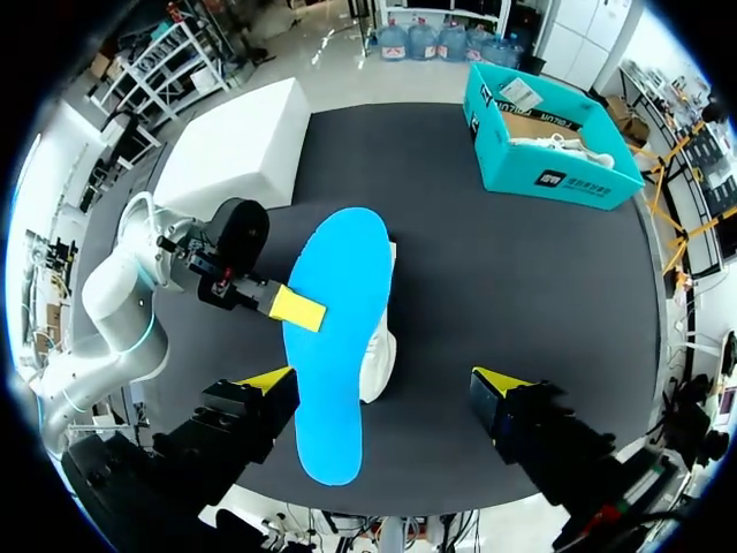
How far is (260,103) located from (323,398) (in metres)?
0.580

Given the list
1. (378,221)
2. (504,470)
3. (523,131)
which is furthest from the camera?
(523,131)

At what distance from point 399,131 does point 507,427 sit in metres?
0.585

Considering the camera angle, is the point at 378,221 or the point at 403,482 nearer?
the point at 378,221

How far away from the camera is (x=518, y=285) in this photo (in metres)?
0.405

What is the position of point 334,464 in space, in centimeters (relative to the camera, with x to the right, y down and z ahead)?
(-4.3, 15.5, 16.1)

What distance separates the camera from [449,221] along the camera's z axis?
43.7 cm

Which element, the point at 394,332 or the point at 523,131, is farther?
the point at 523,131

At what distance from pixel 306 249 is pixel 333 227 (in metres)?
0.032

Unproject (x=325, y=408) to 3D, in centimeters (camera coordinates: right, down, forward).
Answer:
(-4.8, 10.0, 17.2)

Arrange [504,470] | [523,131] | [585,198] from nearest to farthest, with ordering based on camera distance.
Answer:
[504,470] → [585,198] → [523,131]

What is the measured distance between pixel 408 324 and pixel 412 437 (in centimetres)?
21.0

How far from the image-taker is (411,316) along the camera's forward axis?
411 mm

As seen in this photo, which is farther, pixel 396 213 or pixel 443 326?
pixel 396 213

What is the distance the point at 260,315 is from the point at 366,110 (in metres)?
0.555

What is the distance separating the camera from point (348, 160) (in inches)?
18.91

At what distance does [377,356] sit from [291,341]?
6.85 inches

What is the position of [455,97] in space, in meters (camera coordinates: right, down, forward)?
(0.187, -0.493, 0.480)

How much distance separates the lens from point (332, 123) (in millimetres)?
508

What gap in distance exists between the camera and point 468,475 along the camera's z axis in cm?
34.4

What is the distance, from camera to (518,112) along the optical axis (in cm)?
46.2

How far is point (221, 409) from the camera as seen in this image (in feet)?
0.192

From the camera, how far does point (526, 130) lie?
1.521 feet
